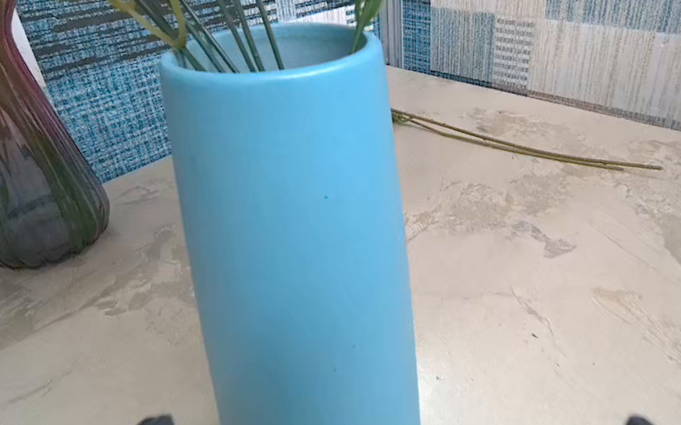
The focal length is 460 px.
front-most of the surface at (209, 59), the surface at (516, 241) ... surface at (209, 59)
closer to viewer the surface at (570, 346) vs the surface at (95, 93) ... surface at (570, 346)
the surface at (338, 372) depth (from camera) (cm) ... 17.3
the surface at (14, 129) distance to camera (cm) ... 40.1
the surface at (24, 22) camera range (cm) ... 50.4
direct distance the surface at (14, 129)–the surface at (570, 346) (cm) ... 45.7
